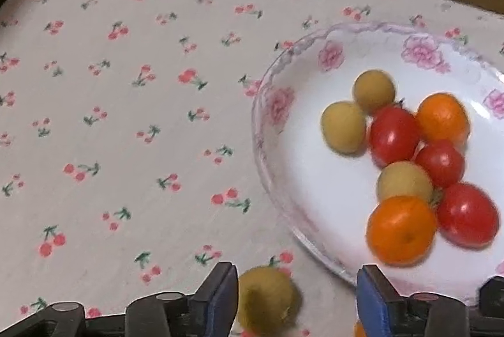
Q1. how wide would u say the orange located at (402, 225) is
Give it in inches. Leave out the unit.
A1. 1.3

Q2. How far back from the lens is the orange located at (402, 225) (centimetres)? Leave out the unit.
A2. 22.0

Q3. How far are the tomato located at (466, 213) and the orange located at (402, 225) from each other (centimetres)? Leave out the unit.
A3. 4.1

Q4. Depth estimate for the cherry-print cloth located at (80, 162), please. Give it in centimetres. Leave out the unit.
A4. 24.2

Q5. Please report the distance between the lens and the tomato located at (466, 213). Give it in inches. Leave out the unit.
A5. 9.3

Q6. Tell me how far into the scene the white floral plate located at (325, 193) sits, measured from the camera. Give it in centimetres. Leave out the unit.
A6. 25.4

